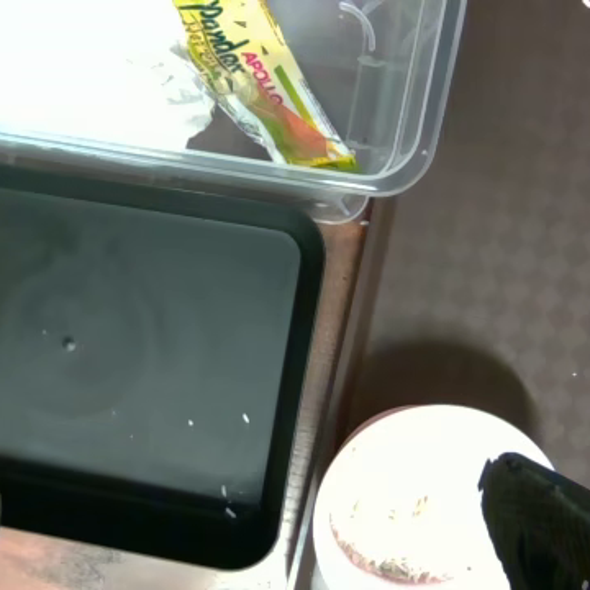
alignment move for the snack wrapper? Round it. right 0.00 meters / up 0.06 meters
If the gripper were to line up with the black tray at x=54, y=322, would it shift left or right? left
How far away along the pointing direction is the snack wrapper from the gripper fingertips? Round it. 0.23 meters
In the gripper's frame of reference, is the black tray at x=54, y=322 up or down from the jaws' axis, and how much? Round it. down 0.08 meters
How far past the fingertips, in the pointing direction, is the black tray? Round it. 0.20 meters
